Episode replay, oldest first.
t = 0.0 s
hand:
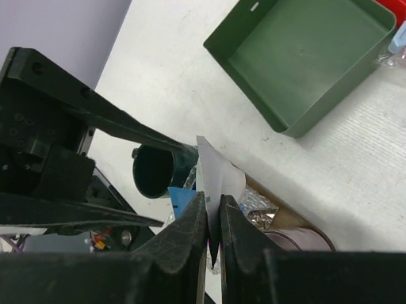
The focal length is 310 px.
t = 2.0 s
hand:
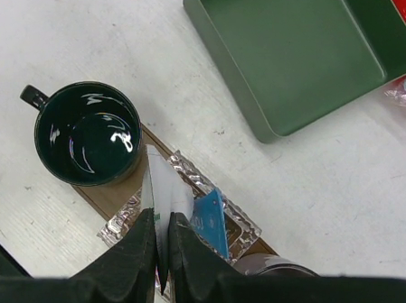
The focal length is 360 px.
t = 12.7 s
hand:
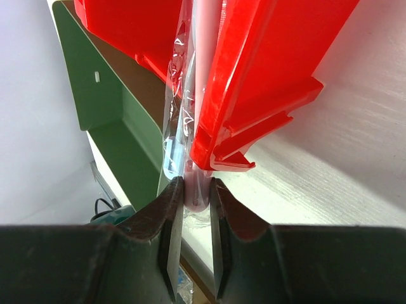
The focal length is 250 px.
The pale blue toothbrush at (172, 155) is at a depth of 147 mm.
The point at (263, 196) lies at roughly 198 mm from the camera.
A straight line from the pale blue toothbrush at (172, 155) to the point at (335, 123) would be 90 mm long.
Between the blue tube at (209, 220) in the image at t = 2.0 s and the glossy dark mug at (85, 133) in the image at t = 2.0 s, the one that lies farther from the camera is the glossy dark mug.
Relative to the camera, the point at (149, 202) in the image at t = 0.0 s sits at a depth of 615 mm.
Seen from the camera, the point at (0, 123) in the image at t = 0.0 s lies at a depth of 194 mm.
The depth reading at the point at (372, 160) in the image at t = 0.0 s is 373 mm.
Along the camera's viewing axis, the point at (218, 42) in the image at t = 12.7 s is 68 mm out.
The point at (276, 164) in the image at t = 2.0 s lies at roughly 421 mm from the camera.
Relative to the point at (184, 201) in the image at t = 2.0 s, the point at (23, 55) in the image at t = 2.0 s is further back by 241 mm.
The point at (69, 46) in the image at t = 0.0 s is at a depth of 755 mm.
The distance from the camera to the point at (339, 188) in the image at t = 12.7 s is 142 mm.
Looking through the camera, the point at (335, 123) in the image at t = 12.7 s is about 129 mm away.
